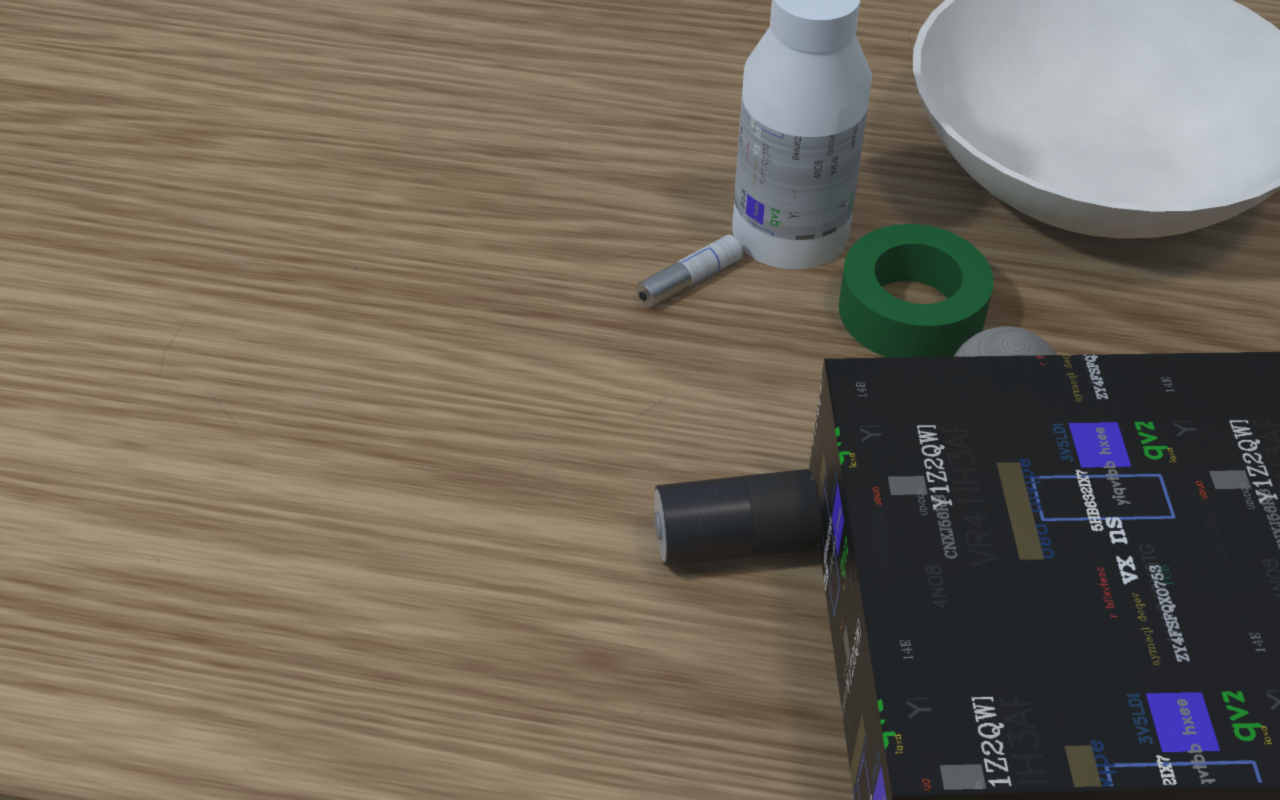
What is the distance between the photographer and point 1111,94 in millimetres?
692

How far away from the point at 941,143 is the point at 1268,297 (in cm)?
14.4

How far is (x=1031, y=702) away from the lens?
431 millimetres

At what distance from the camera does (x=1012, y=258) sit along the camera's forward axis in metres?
0.631

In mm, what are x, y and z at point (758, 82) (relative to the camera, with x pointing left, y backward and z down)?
(-42, -576, -111)

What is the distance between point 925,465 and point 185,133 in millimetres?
355

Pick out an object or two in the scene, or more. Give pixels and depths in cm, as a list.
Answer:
- battery (737, 517): 51.3 cm

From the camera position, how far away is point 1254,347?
1.969 feet

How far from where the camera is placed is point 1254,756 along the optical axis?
1.382 ft

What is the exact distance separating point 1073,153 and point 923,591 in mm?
281

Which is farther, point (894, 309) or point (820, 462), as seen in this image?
point (894, 309)

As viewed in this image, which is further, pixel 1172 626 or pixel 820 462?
pixel 820 462

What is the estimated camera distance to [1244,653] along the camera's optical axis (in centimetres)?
44.2

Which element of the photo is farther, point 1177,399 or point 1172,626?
point 1177,399

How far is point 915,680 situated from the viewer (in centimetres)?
43.5

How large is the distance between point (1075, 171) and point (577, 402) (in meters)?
0.234

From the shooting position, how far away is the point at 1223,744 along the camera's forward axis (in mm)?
423

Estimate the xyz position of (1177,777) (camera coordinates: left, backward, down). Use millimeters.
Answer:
(-136, -417, 96)
